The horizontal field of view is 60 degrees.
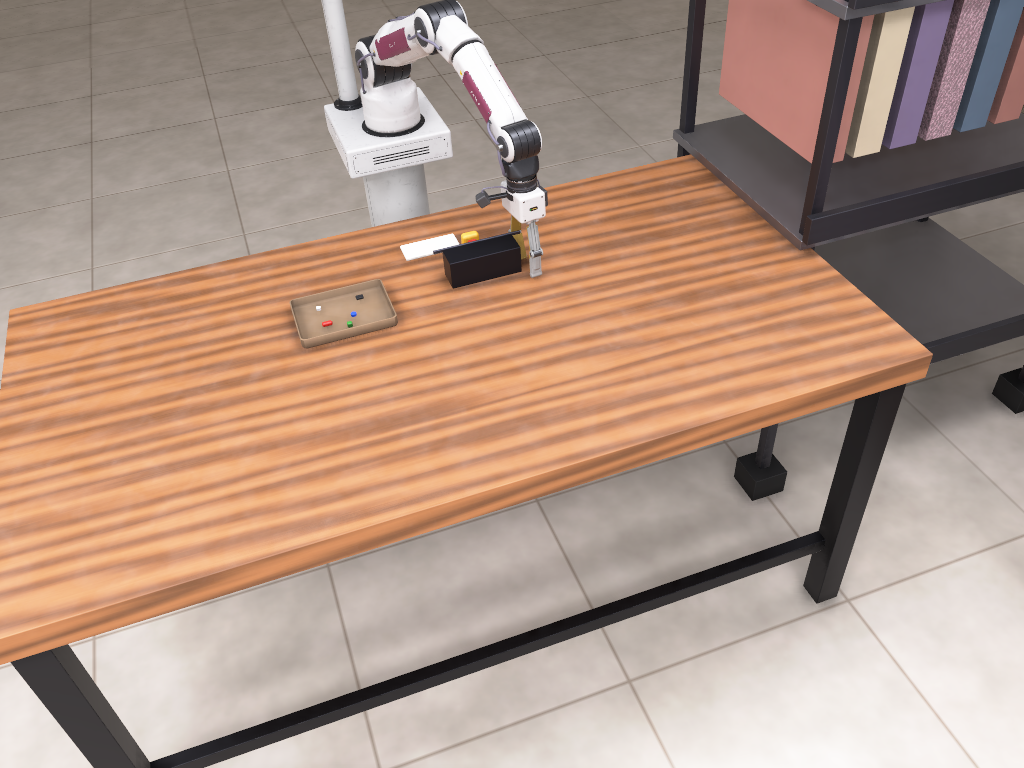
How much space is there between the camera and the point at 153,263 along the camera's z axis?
353.3 cm

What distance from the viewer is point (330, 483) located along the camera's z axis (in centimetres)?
151.4

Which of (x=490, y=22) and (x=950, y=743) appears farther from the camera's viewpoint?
(x=490, y=22)

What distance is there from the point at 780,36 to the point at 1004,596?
145.7 centimetres

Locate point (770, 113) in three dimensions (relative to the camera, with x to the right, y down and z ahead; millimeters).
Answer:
(595, -622, 2044)

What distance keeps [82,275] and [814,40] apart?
2863mm

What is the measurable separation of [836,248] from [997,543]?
3.282ft

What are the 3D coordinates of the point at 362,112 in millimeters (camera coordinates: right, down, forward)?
(-407, -739, 2418)

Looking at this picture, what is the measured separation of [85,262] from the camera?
3564 mm

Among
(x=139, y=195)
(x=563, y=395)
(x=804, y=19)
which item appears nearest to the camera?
(x=563, y=395)

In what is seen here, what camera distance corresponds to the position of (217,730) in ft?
6.70

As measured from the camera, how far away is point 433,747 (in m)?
1.99

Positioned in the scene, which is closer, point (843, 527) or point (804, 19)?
point (804, 19)

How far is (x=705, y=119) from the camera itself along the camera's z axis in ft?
13.89

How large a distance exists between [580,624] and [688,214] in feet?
3.21

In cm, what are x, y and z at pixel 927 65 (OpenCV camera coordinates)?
(87.3, -66.9, 186.7)

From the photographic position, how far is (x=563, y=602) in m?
2.25

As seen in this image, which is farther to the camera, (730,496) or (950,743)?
(730,496)

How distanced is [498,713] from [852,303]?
3.917ft

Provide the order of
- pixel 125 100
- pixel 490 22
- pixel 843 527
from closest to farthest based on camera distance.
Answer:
pixel 843 527 → pixel 125 100 → pixel 490 22

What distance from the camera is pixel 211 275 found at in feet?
6.59

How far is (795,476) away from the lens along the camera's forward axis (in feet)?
8.30

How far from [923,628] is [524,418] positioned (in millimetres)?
1230
